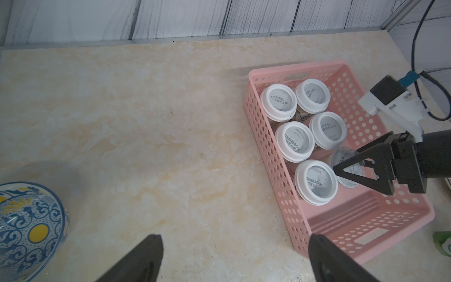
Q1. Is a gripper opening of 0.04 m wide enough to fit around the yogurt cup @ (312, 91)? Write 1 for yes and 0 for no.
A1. 0

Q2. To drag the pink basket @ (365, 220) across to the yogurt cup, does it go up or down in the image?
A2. up

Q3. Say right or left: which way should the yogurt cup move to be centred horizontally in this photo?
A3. left

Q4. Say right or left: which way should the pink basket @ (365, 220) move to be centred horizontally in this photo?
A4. left

